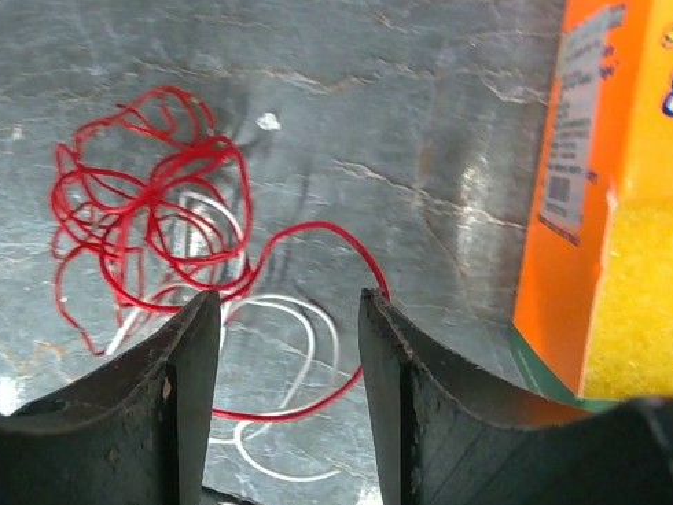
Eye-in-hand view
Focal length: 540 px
[request] Where along the depth axis is the surface at (444, 323), counting from the camera?
[reply] 190 millimeters
[request] Need depth of the surface at (114, 146) from the camera.
[reply] 189 millimeters
[request] Estimate how far from the lens the surface at (530, 291) is.
[reply] 163 millimeters
[request] Depth estimate for the surface at (481, 155), please.
[reply] 176 millimeters
[request] Estimate the distance from the camera to the surface at (154, 85).
[reply] 182 millimeters
